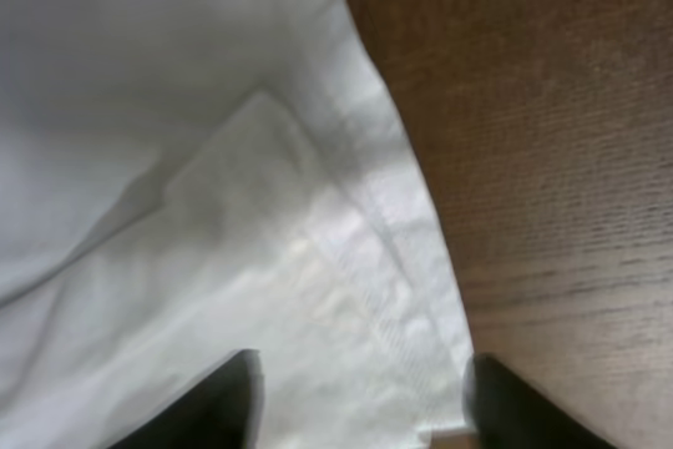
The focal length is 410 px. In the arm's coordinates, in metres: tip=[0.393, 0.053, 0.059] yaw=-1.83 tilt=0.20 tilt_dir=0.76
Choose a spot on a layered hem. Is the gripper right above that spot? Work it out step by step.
Layered hem: pixel (343, 251)
Going straight down, the gripper lands at: (392, 257)
Offset right in the image ~ -0.020 m
Offset up in the image ~ 0.001 m
Image right, in the arm's axes = (cos(yaw), sin(yaw)) = (cos(-1.83), sin(-1.83)) = (-0.256, -0.967)
Image up, in the arm's axes = (-sin(yaw), cos(yaw)) = (0.967, -0.256)
Move = offset right * image right + offset up * image up = -0.020 * (-0.256, -0.967) + 0.001 * (0.967, -0.256) = (0.006, 0.019) m
Target = tip + move = (0.393, 0.053) + (0.006, 0.019) = (0.399, 0.072) m
Distance to move = sqrt(0.006**2 + 0.019**2) = 0.01992 m
Lined up (within 0.02 m)? 0.01992 < 0.02, so yes
